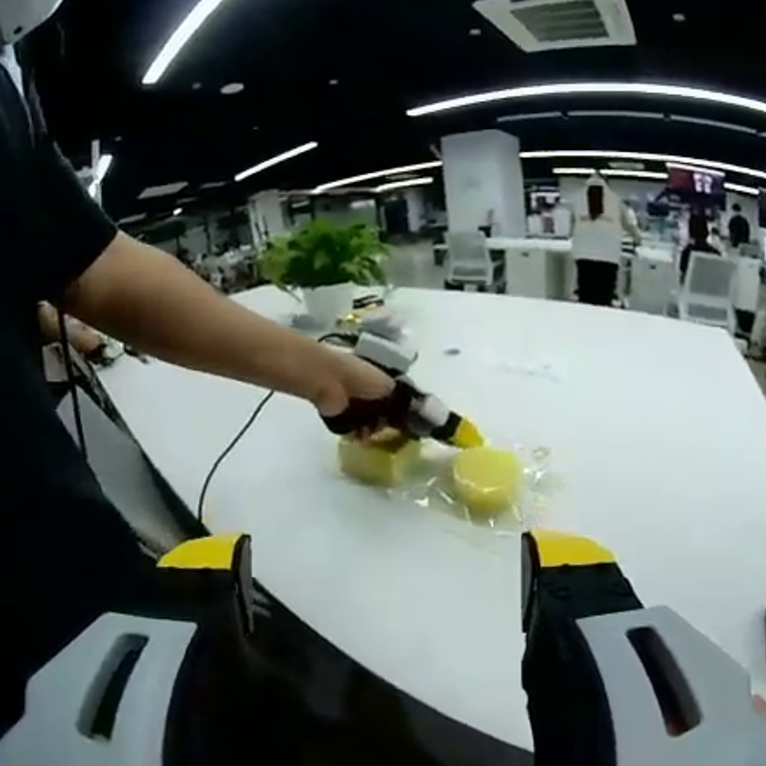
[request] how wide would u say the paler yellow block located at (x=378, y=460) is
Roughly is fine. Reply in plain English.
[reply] About 6 cm, judging by the image.
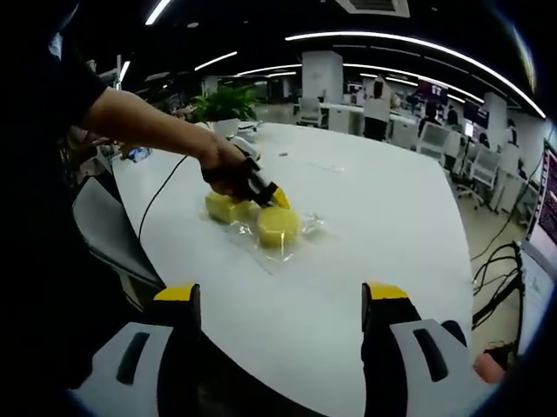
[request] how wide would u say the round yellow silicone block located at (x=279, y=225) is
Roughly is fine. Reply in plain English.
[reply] About 8 cm, judging by the image.
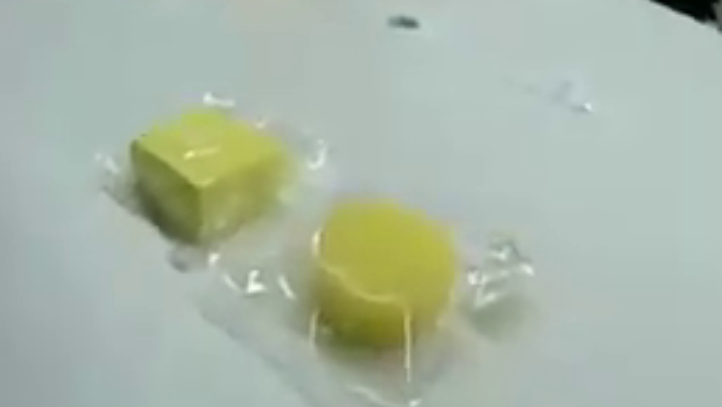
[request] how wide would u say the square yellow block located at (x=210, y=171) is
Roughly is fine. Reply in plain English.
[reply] About 9 cm, judging by the image.
